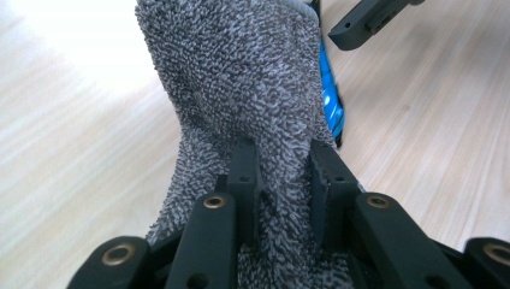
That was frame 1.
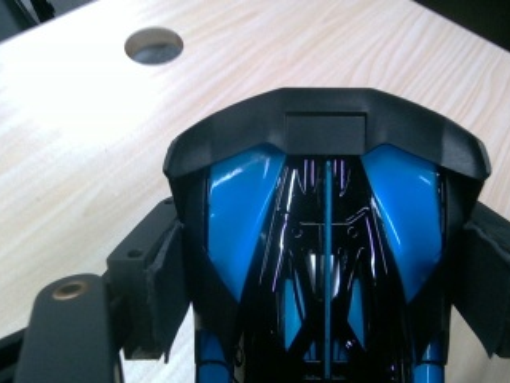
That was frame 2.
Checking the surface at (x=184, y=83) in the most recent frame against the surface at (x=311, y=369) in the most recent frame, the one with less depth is the surface at (x=311, y=369) in the most recent frame.
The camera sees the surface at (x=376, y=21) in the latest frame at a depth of 14 inches.
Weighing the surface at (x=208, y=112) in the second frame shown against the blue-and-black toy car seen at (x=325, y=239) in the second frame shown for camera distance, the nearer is the blue-and-black toy car seen at (x=325, y=239) in the second frame shown.
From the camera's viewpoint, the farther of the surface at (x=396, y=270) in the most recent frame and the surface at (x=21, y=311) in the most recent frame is the surface at (x=21, y=311) in the most recent frame.
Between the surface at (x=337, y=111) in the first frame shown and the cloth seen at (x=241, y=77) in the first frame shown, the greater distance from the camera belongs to the surface at (x=337, y=111) in the first frame shown.
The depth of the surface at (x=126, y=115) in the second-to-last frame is 8 inches.
